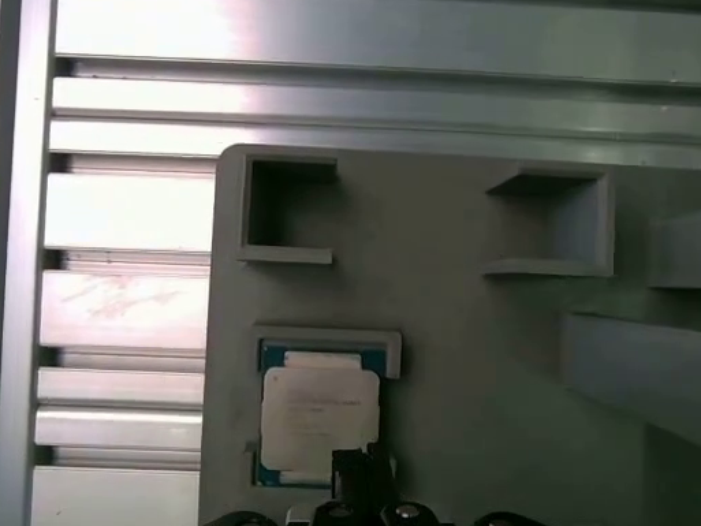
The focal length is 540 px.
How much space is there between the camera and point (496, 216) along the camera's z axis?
0.221 m

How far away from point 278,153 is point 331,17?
0.084 metres

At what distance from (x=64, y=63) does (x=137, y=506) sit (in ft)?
0.613

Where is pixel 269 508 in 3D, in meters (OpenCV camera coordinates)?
(-0.031, 0.094, 0.205)

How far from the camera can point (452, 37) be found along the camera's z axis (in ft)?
0.751

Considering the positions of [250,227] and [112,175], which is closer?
[250,227]

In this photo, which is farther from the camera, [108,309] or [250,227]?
[108,309]

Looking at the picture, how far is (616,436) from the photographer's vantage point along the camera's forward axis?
0.732 ft

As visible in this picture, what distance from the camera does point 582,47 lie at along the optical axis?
23.2 cm

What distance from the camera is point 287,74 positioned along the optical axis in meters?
0.226

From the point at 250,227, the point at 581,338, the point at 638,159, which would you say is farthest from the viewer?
the point at 638,159

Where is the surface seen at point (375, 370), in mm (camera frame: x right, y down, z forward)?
(9, 41, 206)

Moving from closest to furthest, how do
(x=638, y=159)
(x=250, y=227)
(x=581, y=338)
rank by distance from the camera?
(x=250, y=227)
(x=581, y=338)
(x=638, y=159)

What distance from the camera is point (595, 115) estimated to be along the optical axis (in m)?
0.232

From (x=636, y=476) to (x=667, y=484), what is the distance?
0.014 meters

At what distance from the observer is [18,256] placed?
217mm

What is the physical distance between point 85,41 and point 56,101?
2.8 centimetres

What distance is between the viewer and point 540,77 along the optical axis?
9.09 inches

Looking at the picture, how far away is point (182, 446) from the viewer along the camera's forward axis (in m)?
0.220

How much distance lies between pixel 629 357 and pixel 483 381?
0.193ft

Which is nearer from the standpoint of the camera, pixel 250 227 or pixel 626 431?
pixel 250 227

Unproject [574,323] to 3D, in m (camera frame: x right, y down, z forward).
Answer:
(0.088, 0.024, 0.216)

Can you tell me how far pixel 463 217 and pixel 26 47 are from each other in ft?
0.639
